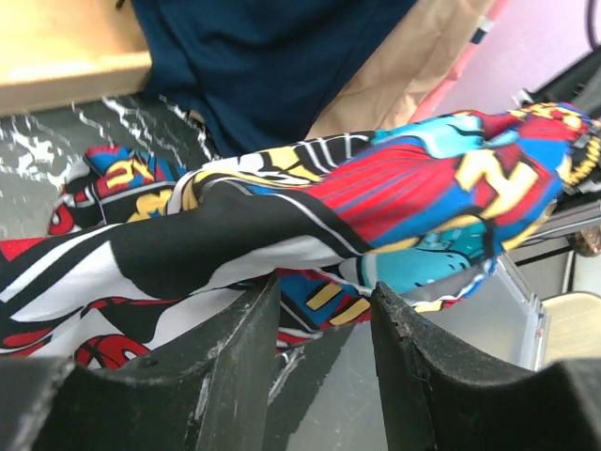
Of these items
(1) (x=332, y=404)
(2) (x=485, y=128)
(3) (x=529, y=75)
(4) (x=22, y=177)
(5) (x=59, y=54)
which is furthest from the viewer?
(3) (x=529, y=75)

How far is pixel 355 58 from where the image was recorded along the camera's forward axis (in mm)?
433

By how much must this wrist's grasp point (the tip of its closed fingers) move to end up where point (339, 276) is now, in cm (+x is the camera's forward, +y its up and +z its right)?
(0.7, -0.1, 0.7)

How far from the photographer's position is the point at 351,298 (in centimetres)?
16.2

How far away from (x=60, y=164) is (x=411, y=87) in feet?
1.293

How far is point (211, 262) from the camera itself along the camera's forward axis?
0.351 feet

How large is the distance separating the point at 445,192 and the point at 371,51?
0.354 meters

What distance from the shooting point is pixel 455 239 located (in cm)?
14.2

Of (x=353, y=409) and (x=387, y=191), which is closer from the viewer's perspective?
(x=387, y=191)

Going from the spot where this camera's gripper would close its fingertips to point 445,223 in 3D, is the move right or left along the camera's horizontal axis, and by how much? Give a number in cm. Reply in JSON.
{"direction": "right", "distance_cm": 3.6}

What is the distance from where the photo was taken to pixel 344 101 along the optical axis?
52.9 cm

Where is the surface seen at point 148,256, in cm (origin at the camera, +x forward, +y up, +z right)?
(10.0, -0.7, -3.6)

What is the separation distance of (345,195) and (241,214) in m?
0.028

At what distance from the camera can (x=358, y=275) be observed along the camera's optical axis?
0.154 metres

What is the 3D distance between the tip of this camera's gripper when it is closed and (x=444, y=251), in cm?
4.8

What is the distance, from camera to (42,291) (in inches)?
3.91

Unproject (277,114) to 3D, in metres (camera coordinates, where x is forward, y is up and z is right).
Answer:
(0.507, 0.138, -0.027)

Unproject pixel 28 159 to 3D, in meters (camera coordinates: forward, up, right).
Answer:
(0.404, 0.063, -0.260)

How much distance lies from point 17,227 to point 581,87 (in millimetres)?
456

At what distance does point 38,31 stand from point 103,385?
52.3 centimetres

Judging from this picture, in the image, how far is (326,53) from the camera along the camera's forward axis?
0.441 meters

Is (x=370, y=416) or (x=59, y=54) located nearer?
(x=59, y=54)

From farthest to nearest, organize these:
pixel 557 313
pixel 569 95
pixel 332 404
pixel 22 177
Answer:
pixel 557 313, pixel 332 404, pixel 22 177, pixel 569 95

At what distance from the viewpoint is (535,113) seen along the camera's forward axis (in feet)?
0.544

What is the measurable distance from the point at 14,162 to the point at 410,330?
0.433 meters

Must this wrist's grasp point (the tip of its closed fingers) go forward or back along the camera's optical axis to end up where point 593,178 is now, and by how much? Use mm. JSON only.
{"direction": "forward", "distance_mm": 86}
